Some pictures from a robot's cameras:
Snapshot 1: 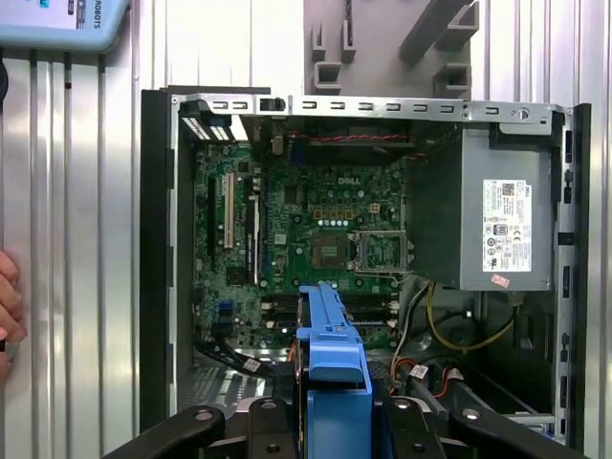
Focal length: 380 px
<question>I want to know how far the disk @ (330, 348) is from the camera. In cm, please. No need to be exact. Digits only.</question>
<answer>13</answer>
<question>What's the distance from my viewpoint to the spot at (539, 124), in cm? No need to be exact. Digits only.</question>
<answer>31</answer>
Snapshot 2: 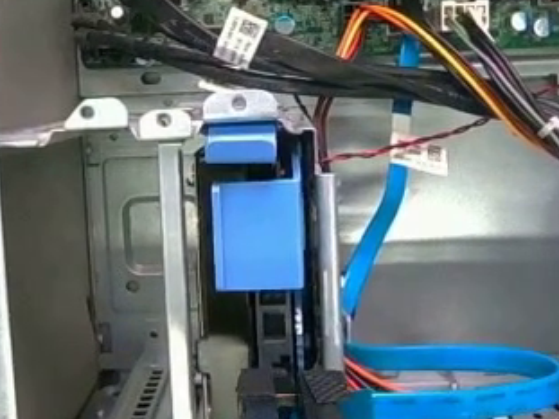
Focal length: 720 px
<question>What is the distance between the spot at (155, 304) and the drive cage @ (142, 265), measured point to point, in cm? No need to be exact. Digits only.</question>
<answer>2</answer>
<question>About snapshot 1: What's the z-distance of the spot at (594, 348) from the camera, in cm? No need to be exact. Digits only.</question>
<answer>49</answer>
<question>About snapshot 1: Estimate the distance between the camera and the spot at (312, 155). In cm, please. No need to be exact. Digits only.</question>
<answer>37</answer>
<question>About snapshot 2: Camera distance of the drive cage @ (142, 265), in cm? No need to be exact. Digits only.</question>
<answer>33</answer>
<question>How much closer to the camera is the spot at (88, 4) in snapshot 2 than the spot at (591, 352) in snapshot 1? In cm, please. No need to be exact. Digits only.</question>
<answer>20</answer>
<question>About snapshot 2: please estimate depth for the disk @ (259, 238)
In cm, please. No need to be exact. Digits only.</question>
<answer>17</answer>
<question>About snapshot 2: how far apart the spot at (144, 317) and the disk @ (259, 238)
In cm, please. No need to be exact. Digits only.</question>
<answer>18</answer>
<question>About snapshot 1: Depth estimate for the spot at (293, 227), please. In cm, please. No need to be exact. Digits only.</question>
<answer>45</answer>
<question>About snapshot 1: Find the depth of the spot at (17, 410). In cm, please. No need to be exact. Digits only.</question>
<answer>46</answer>
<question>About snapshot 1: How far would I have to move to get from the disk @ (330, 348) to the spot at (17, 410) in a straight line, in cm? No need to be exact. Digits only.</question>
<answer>51</answer>
